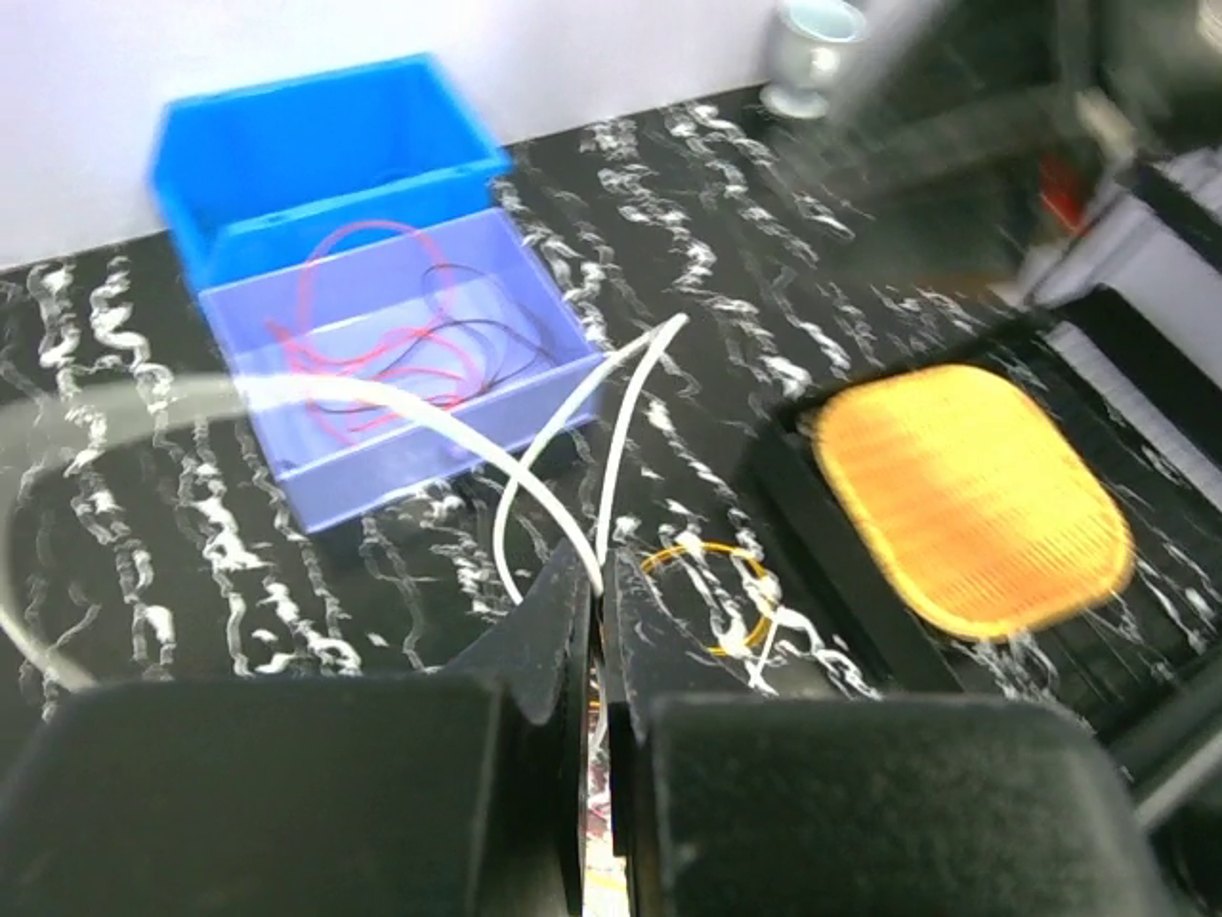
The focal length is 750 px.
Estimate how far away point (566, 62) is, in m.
0.697
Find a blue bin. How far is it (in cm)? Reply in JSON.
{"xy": [264, 167], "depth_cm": 60.5}
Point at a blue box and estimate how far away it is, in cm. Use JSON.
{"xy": [371, 287], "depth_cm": 57.7}
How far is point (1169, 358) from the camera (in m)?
0.640
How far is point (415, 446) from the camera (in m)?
0.487
